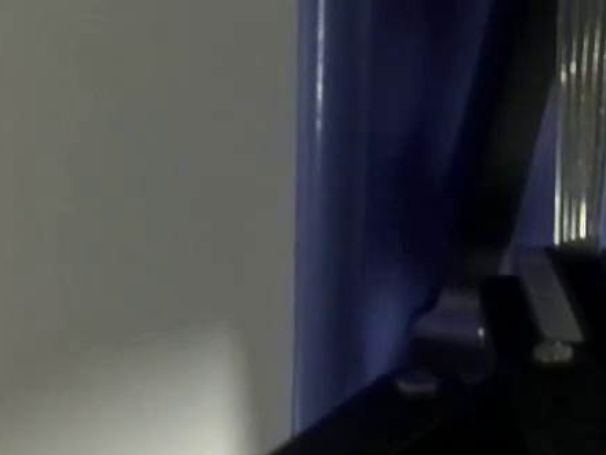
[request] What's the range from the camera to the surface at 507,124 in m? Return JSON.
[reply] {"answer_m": 0.198}
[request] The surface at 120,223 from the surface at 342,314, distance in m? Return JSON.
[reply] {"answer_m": 0.067}
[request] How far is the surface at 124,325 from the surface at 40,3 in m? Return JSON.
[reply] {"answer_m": 0.083}
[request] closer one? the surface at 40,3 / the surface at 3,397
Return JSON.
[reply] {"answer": "surface at 40,3"}
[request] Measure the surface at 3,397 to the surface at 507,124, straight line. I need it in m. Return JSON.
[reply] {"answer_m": 0.152}
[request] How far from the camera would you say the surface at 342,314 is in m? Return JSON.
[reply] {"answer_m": 0.190}
